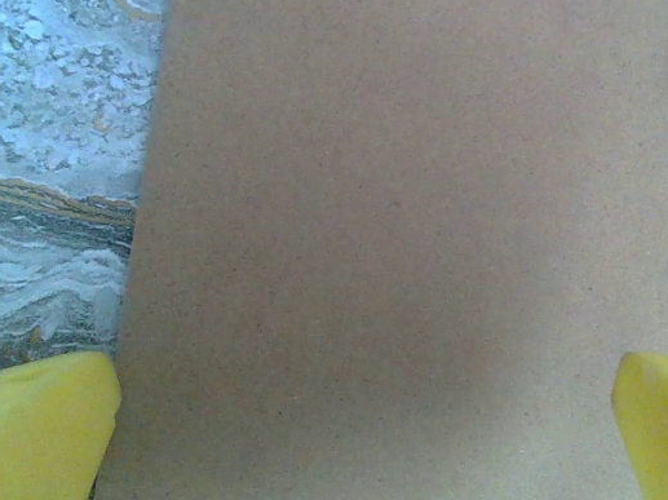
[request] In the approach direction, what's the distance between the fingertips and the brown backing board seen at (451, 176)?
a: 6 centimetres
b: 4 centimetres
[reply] b
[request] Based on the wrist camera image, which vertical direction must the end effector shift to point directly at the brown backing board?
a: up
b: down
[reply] a
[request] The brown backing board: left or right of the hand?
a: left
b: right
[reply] b
